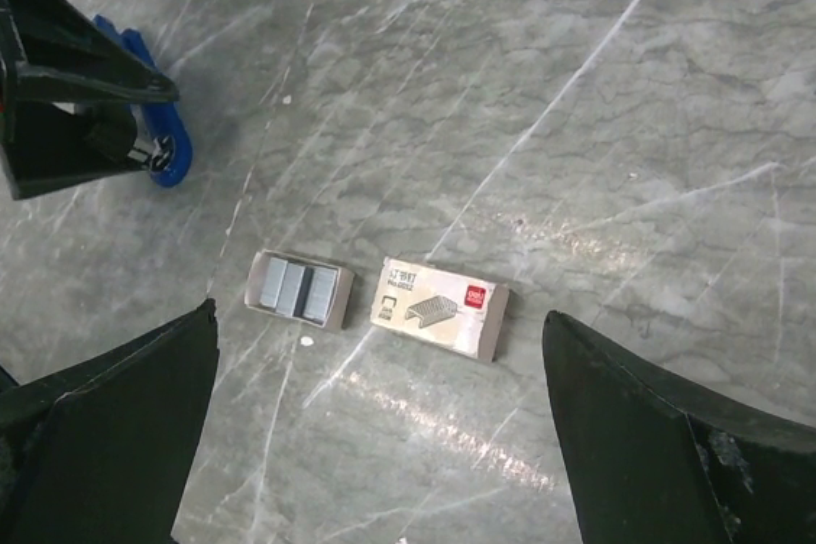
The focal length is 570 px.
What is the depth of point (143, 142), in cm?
36.6
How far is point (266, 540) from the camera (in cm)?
28.0
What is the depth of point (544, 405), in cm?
22.2
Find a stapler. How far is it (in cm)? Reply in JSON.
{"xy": [158, 149], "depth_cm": 36.7}
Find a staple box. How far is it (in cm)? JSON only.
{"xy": [442, 306], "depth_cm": 23.6}
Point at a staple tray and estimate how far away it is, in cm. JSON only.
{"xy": [298, 290], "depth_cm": 28.4}
